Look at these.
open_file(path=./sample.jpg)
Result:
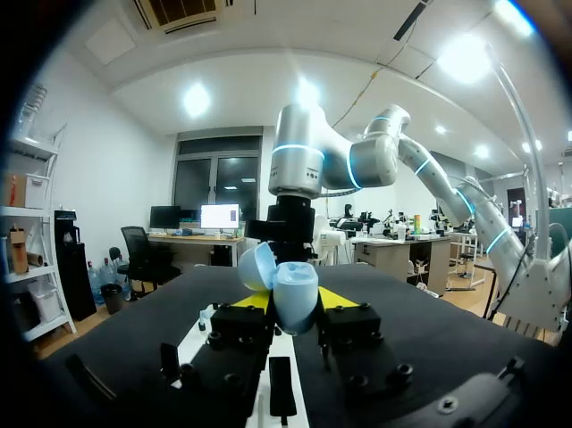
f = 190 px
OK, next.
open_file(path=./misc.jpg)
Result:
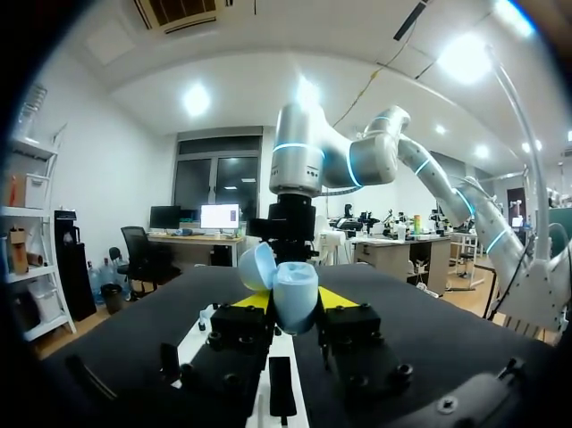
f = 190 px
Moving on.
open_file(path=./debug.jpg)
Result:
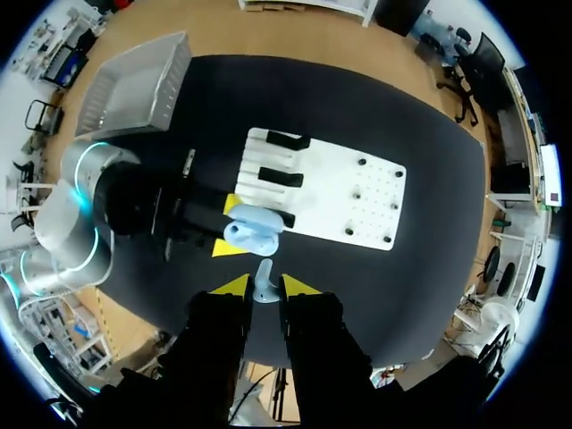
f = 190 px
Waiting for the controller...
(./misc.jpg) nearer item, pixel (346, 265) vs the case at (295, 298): The case at (295, 298)
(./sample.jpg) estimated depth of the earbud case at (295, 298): 0.1m
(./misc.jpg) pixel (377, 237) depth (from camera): 1.8m
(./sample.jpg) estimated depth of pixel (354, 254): 1.9m
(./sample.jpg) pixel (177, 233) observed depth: 2.0m
